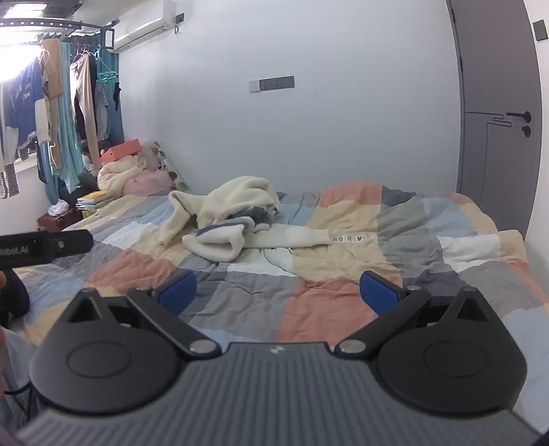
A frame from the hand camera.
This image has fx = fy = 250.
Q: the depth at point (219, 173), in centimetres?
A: 203.5 centimetres
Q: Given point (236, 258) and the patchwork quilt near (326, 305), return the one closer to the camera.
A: the patchwork quilt near (326, 305)
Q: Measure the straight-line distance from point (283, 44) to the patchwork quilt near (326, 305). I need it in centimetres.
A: 172.8 centimetres
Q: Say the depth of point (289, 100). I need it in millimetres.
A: 1669 millimetres
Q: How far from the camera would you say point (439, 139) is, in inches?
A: 57.4 inches
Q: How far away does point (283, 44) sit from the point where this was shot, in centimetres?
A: 152.2 centimetres
